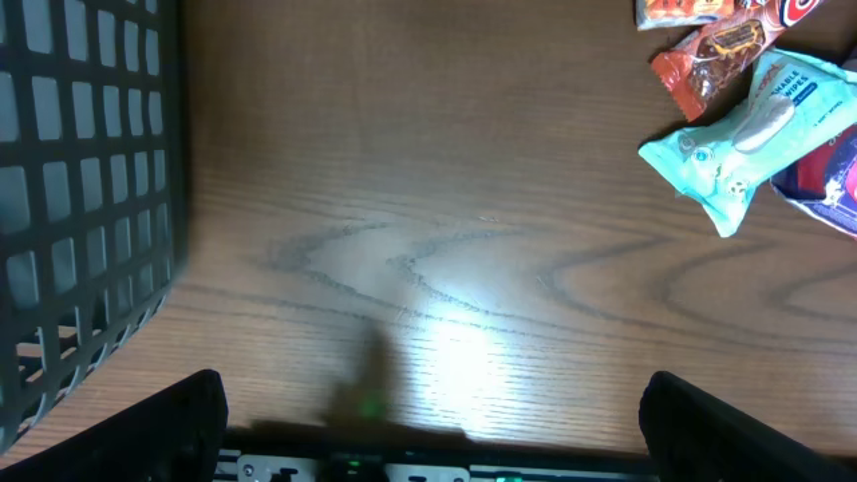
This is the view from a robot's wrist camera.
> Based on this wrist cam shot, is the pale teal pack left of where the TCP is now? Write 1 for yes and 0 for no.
0
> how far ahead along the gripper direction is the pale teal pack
21.3 centimeters
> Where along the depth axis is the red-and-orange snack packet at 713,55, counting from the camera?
29.0 centimeters
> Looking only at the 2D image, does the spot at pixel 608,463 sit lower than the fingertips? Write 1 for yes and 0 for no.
1
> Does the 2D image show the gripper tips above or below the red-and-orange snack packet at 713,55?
below
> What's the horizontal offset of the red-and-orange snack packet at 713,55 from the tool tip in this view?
19.0 centimeters right
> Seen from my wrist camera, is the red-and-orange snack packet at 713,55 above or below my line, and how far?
5.8 centimeters up
